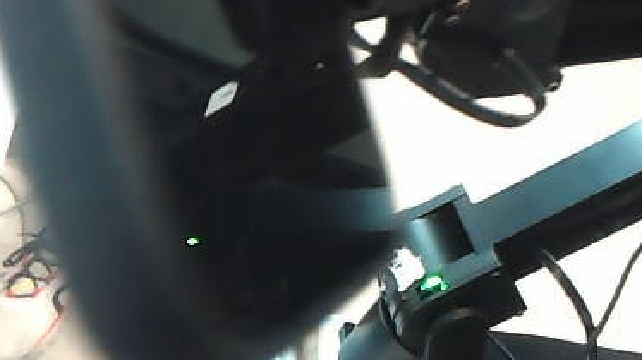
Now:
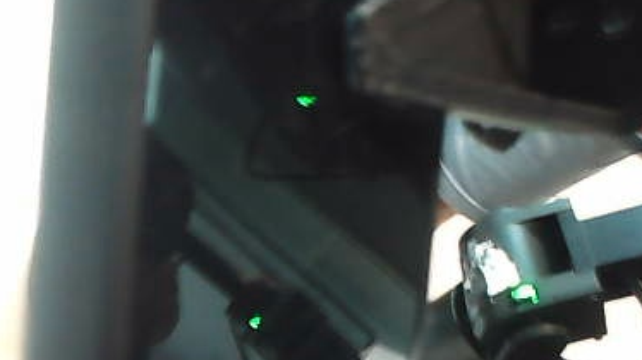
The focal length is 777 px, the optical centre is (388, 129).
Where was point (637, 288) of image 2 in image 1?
[544, 259]
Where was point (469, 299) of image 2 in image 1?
[387, 300]
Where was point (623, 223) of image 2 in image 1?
[515, 197]
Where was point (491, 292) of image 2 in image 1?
[401, 288]
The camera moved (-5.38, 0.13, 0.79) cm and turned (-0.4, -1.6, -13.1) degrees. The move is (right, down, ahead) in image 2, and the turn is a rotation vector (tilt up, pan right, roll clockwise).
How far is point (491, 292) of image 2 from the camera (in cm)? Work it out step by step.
Match in image 1: (401, 288)
Lens distortion: small
Corrected for the turn = (401, 288) rotated by (0.4, 1.6, 13.1) degrees = (387, 284)
Parallax in x = 387 - 491 = -104 px
Pixels from centre = 387 - 388 = -1 px
Depth = (focal length × move right - pixels from centre × move ahead) / parallax = (777 × (-5.38) - (-1) × 0.79) / (-104) = (-4180.26 - (-0.79)) / (-104) = -4179.47 / (-104) = 40.2 cm
